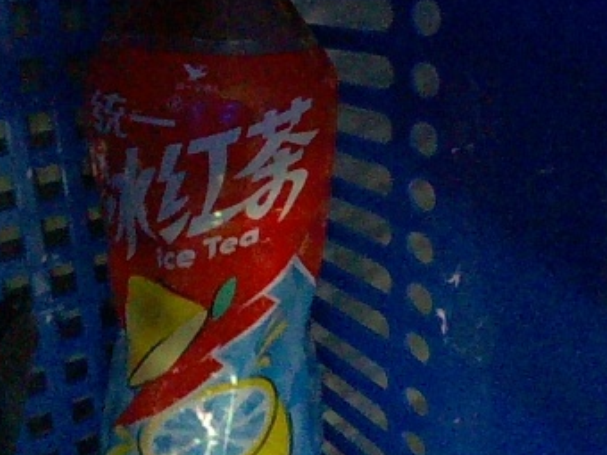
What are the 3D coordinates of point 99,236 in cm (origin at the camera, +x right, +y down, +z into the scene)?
(-5.8, 0.3, 20.0)

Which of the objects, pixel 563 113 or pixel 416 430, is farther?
pixel 416 430

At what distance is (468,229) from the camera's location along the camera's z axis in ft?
0.530

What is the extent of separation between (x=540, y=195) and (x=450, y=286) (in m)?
0.037

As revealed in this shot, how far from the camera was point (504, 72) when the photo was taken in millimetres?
141

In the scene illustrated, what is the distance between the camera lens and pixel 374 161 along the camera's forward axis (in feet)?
0.588

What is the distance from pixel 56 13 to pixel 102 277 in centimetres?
7.5

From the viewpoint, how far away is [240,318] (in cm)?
16.7

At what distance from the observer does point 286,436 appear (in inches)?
7.41

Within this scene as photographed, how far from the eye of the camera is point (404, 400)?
0.657ft

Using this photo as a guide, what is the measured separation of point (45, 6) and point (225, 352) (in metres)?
0.098

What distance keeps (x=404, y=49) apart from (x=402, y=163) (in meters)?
0.028

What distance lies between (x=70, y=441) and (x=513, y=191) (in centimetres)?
15.1

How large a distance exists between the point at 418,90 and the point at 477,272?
0.043 metres

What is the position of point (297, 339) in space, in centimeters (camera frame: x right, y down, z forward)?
(-0.2, 2.9, 18.6)

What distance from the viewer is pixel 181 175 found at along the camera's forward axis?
0.149 m

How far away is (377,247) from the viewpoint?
189mm

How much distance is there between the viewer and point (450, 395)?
184mm

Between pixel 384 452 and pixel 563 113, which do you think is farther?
pixel 384 452

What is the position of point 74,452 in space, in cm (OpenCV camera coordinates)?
(-7.0, 6.8, 21.9)
